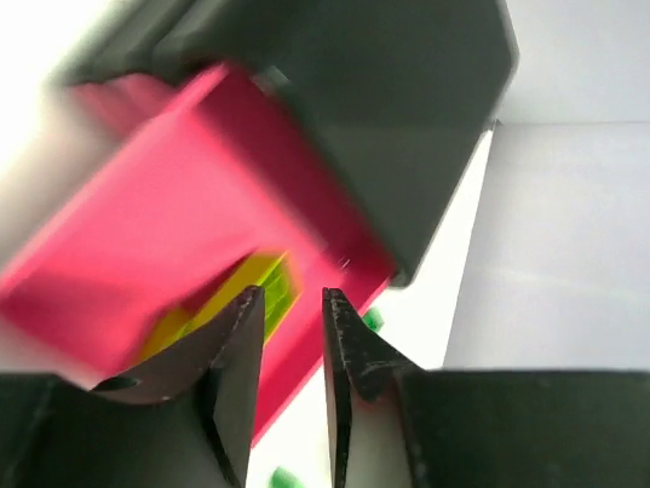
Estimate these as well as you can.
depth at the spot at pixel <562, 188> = 73.8 cm
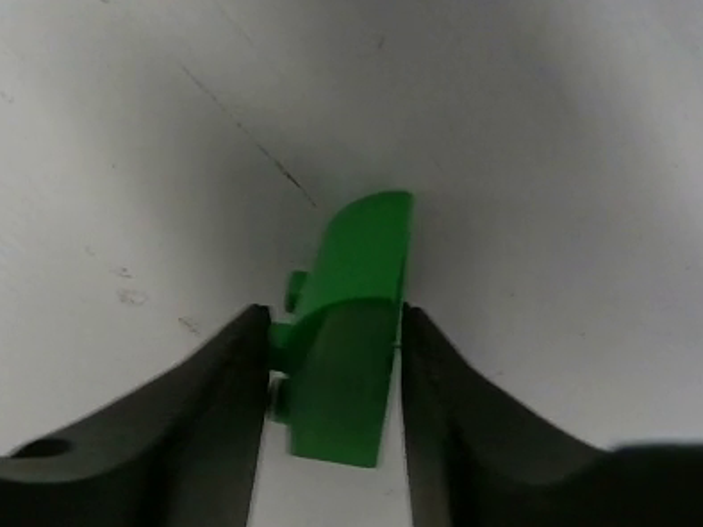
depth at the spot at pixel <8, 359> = 19.4 cm
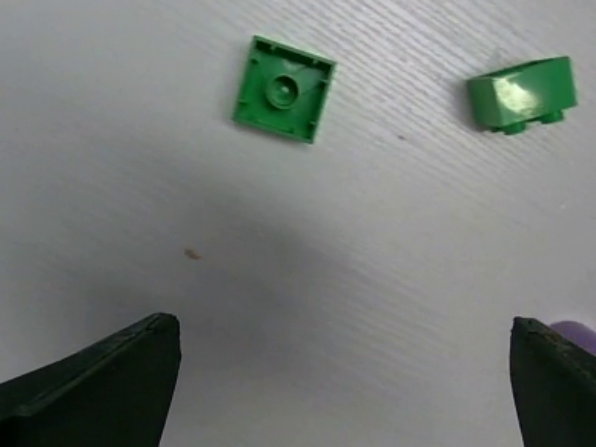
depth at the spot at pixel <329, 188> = 25.9 cm
